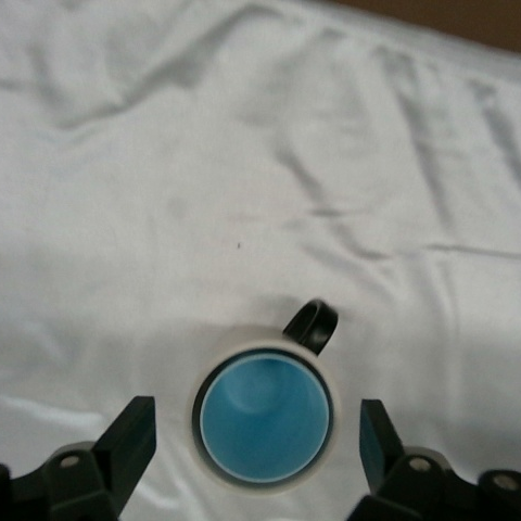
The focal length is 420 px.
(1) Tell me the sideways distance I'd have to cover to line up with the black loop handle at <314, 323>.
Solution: 30 millimetres to the right.
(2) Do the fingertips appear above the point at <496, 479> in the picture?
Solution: Yes.
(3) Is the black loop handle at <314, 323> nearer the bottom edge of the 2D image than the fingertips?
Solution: No.
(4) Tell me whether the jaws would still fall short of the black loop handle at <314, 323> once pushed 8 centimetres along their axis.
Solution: Yes.
